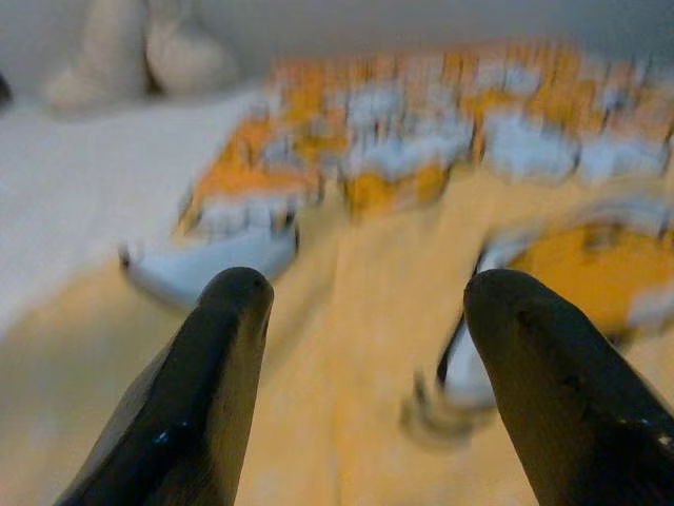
**Question:** Could you estimate how far the spot at (588, 179) is from the camera?
(a) 8.0 inches
(b) 33.4 inches
(c) 16.4 inches
(d) 68.0 inches
**Answer:** (c)

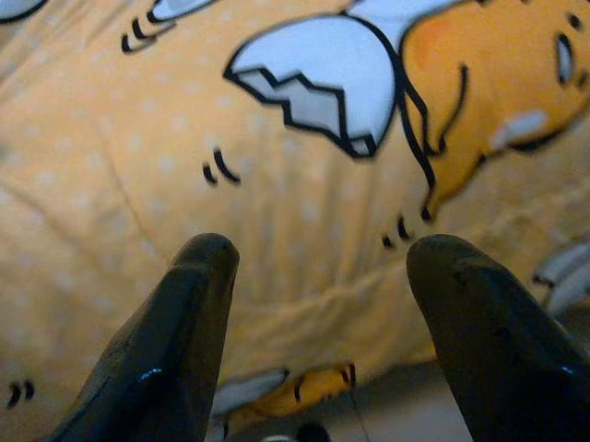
**Question:** Could you estimate how far the spot at (181, 231) is from the camera?
(a) 61.2 inches
(b) 9.4 inches
(c) 17.6 inches
(d) 32.8 inches
**Answer:** (b)

